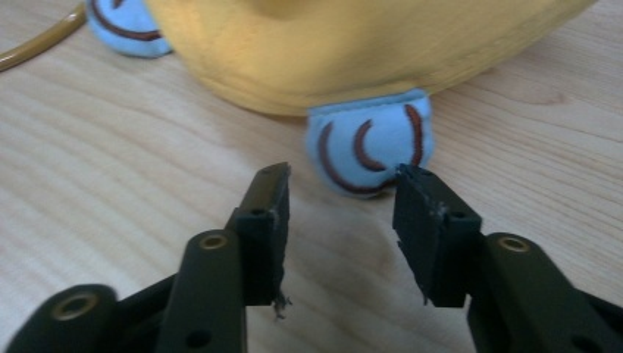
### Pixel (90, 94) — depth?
Roughly 13.7 centimetres from the viewpoint.

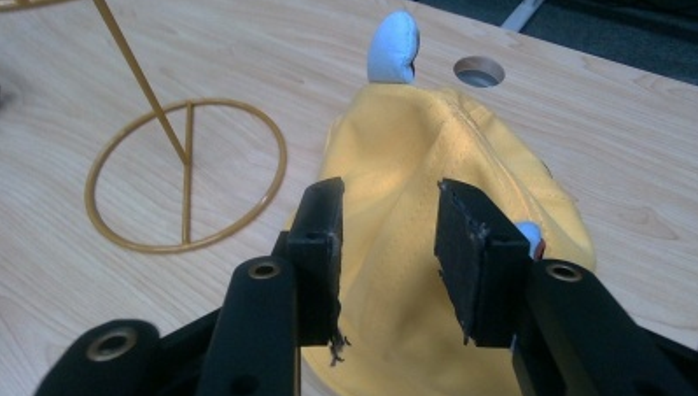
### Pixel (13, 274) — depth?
Roughly 26.4 centimetres from the viewpoint.

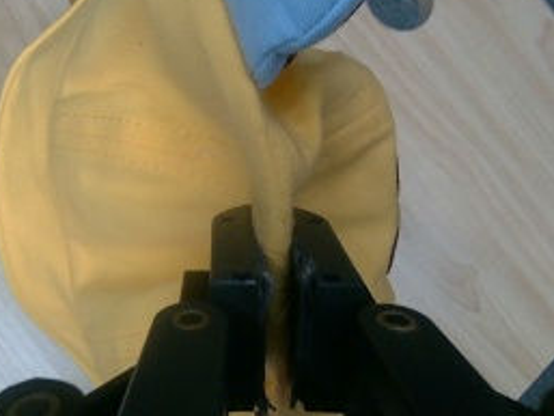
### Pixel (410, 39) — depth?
Roughly 32.8 centimetres from the viewpoint.

